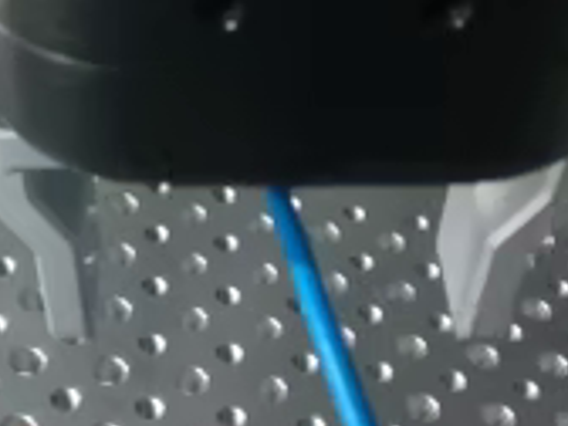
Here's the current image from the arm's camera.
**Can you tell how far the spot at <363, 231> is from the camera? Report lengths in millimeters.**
about 306 millimeters

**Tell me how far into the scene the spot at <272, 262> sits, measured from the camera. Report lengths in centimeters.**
about 28.7 centimeters

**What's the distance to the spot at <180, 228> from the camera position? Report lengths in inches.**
about 11.3 inches

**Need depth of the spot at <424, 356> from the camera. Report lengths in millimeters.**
about 276 millimeters

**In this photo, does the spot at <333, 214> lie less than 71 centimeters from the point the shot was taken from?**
yep

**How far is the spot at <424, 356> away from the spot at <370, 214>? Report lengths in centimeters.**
about 5.4 centimeters

